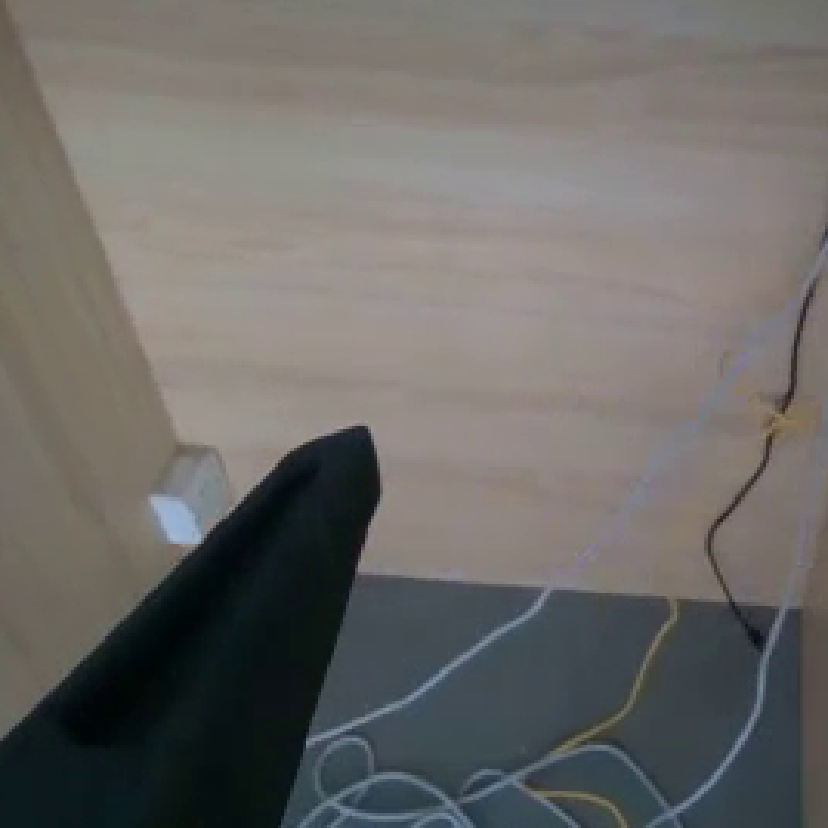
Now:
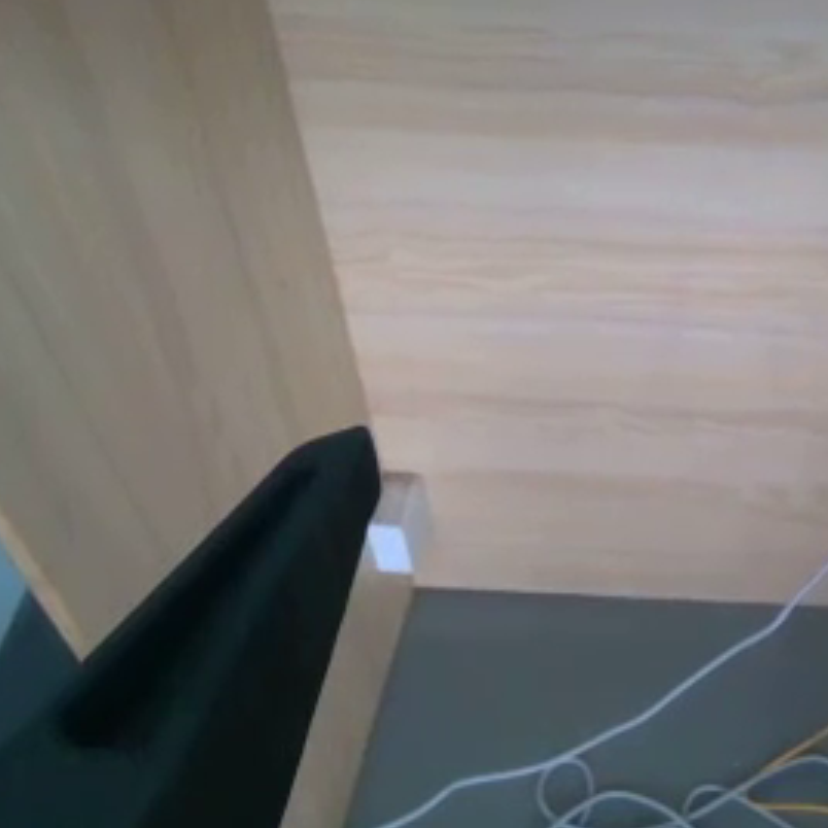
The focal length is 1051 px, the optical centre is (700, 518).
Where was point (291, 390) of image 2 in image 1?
[25, 353]
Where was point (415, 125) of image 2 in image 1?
[154, 92]
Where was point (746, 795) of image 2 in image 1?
[523, 781]
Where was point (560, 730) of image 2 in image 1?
[349, 709]
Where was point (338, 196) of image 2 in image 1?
[89, 161]
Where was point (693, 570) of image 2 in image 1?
[502, 555]
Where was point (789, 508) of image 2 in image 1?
[587, 495]
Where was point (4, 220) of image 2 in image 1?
out of view
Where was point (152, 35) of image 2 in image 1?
out of view
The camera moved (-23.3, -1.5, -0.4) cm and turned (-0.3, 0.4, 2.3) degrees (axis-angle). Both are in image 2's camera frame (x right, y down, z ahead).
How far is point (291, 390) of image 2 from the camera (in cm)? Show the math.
Match in image 1: (25, 353)
Lens distortion: small
Without the rotation = (25, 353) rotated by (0.3, -0.4, -2.3) degrees = (8, 374)
Shift in x = 8 − 291 = -283 px
Pixels from centre = 8 − 700 = -692 px
Depth = (focal length × move right − pixels from centre × move ahead) ÷ shift = (1051 × (-23.3) − (-692) × (-0.4)) ÷ (-283) = (-24488.3 − 276.8) ÷ (-283) = -24765.1 ÷ (-283) = 87.5 cm
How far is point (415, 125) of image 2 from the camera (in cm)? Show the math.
Match in image 1: (154, 92)
Lens distortion: small
Without the rotation = (154, 92) rotated by (0.3, -0.4, -2.3) degrees = (127, 107)
Shift in x = 127 − 415 = -288 px
Pixels from centre = 127 − 700 = -573 px
Depth = (focal length × move right − pixels from centre × move ahead) ÷ shift = (1051 × (-23.3) − (-573) × (-0.4)) ÷ (-288) = (-24488.3 − 229.2) ÷ (-288) = -24717.5 ÷ (-288) = 85.8 cm
